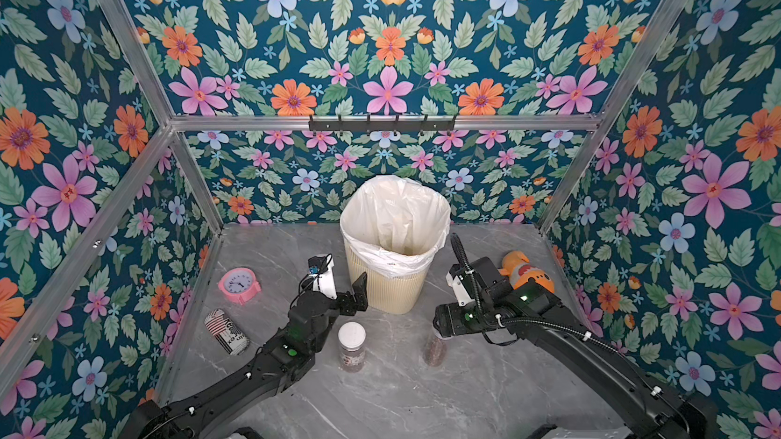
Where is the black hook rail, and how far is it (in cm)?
(340, 125), 93.8 cm
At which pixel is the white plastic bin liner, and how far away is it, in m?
(400, 224), 0.987 m
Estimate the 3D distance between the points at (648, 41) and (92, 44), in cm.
121.7
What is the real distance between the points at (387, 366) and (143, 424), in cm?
59.4
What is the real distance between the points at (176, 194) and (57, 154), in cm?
40.0
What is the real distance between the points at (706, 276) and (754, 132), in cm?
27.3
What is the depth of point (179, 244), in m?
1.042
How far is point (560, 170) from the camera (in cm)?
109.1
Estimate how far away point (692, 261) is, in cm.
71.6
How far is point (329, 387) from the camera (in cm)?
87.0
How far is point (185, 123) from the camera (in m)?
0.928
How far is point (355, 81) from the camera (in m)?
0.877
